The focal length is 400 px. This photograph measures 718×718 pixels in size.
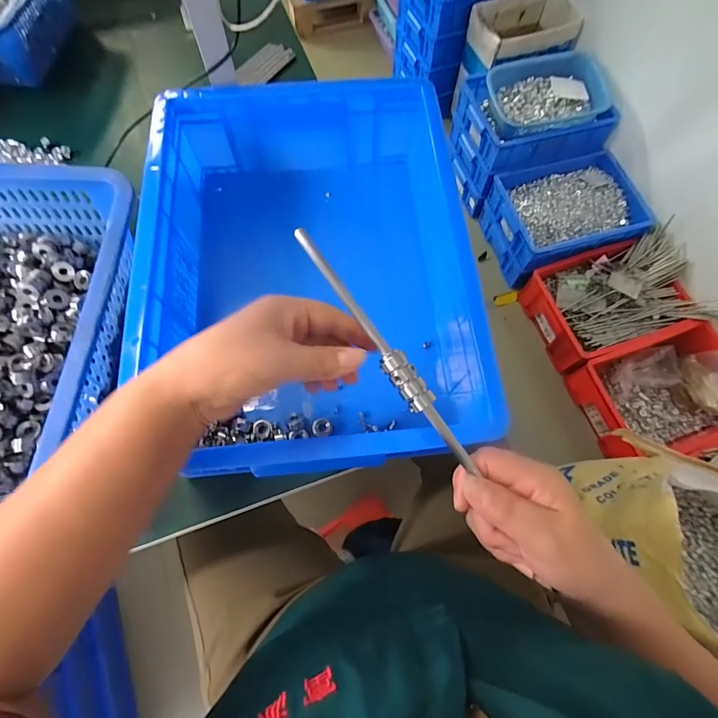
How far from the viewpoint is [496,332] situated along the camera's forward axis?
1.396 metres

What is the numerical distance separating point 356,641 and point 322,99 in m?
0.519

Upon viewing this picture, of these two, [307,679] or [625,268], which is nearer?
[307,679]

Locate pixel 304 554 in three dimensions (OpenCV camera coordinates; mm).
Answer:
(-80, 287, 582)

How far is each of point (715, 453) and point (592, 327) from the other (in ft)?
1.435

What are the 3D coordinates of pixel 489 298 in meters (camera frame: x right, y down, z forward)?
(0.460, -0.213, 1.402)

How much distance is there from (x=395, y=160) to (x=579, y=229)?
1.025m

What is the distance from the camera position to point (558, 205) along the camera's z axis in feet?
4.267

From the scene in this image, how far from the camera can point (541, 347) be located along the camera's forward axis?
51.30 inches

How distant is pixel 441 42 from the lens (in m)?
1.407

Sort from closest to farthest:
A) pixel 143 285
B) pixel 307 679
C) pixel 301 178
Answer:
1. pixel 307 679
2. pixel 143 285
3. pixel 301 178

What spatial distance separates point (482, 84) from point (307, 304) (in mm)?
1405

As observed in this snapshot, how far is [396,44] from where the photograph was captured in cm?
161.5

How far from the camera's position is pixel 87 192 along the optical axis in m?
0.405

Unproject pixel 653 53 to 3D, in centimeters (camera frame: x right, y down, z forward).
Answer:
(90.7, -94.0, 122.2)

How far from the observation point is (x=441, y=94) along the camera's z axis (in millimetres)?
1573

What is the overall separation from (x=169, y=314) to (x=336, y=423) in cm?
19.4

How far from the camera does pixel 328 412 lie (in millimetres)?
407

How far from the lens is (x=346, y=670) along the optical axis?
213mm

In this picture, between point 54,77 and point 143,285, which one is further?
point 54,77

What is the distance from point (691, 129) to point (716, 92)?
121 millimetres

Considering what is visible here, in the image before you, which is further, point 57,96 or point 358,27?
point 358,27

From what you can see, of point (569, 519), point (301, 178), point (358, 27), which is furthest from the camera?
point (358, 27)
